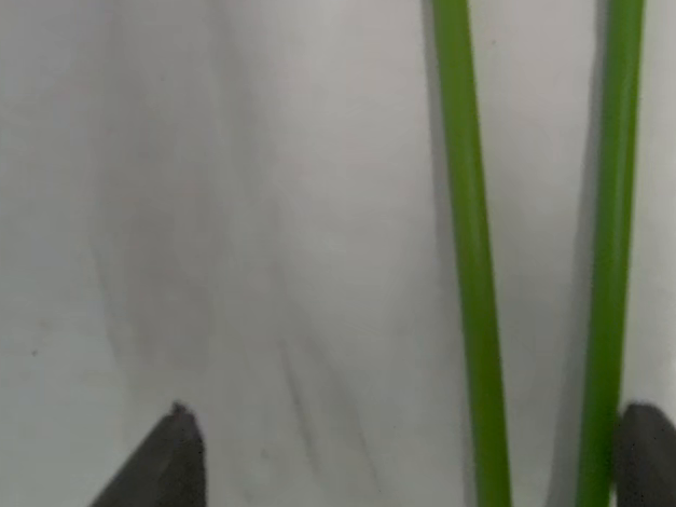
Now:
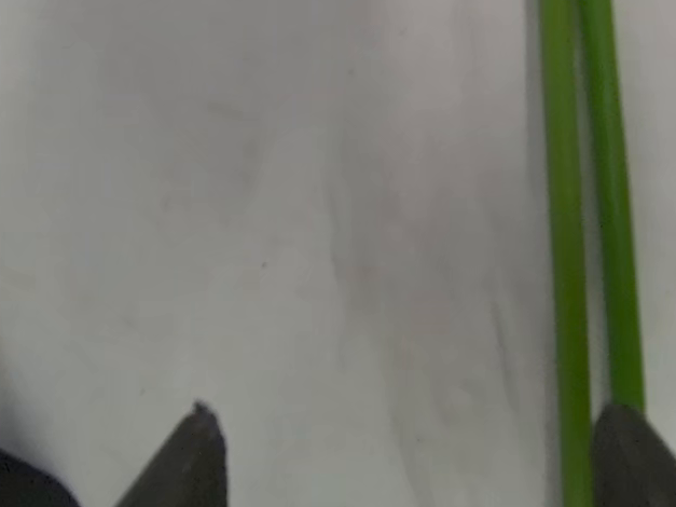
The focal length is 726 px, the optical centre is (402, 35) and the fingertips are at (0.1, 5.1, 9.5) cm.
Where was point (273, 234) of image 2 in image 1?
[43, 317]
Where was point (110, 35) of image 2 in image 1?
out of view
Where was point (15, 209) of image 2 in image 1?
out of view
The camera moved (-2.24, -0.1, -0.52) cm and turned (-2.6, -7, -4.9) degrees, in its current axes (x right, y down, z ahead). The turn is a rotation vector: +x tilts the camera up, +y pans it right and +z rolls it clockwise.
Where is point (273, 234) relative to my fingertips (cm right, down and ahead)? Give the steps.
In image 1: (43, 317)
Lens distortion: small
With the camera's turn undone = (43, 317) rotated by (2.6, 7, 4.9) degrees = (132, 241)
Parallax in x = 132 - 273 = -141 px
Pixels from centre = 132 - 402 = -270 px
Depth = (focal length * move right - pixels from centre * move ahead) / parallax = (726 * (-2.24) - (-270) * (-0.52)) / (-141) = (-1626.24 - 140.4) / (-141) = -1766.64 / (-141) = 12.5 cm
Right of the camera ~ -2.2 cm
Down from the camera ~ 3.2 cm
From the fingertips = (right, down, depth) - fingertips = (-2.2, 3.2, 12.5) - (0.1, 5.1, 9.5) = (-2.3, -1.9, 3.0) cm
Would the fingertips close on that exact spot? no
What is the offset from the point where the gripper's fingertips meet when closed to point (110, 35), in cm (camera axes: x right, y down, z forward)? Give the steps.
In image 1: out of view, so can't triangulate
Estimated depth ~ 12.8 cm
Right of the camera = (x - centre x) * depth / focal length = (110 - 402) * 12.8 / 726 = -5.1 cm
Down from the camera = (y - centre y) * depth / focal length = (35 - 35) * 12.8 / 726 = 0.0 cm
From the fingertips = (right, down, depth) - fingertips = (-5.1, 0.0, 12.8) - (0.1, 5.1, 9.5) = (-5.2, -5.1, 3.3) cm
Would the fingertips close on that exact spot? no
